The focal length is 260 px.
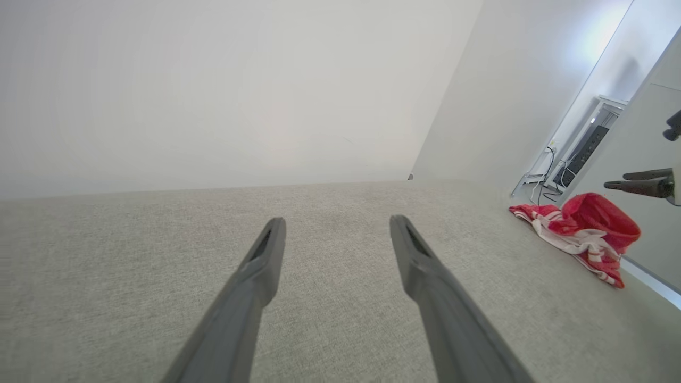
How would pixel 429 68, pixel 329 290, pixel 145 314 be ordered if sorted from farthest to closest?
1. pixel 429 68
2. pixel 329 290
3. pixel 145 314

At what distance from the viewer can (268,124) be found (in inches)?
18.63

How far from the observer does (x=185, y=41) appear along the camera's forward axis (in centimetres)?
34.5

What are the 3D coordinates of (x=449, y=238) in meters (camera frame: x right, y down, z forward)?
(0.138, 0.045, 0.334)

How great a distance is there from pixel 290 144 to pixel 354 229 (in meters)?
0.289

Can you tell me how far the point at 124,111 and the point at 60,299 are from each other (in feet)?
0.989

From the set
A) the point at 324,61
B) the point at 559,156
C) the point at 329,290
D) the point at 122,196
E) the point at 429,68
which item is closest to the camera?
the point at 329,290

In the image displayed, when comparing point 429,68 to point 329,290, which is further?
point 429,68

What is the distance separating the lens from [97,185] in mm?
378

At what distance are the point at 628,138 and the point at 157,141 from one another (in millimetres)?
1868

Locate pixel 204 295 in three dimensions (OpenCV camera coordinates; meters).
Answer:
(-0.097, 0.065, 0.181)

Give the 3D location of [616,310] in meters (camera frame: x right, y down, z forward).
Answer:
(0.352, 0.138, 0.313)

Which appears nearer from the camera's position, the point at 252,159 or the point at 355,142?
the point at 252,159

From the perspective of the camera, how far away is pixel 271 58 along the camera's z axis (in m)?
0.415

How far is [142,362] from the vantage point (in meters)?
0.138

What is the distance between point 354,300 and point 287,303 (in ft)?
0.176

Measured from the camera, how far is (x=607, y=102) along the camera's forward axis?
6.238 feet

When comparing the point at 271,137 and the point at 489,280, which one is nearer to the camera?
the point at 489,280

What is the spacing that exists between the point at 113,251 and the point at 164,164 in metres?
0.267

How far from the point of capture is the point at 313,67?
460 mm

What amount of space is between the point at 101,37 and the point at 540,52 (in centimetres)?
128.4

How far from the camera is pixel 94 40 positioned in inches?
11.63

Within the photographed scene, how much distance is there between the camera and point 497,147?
1165mm
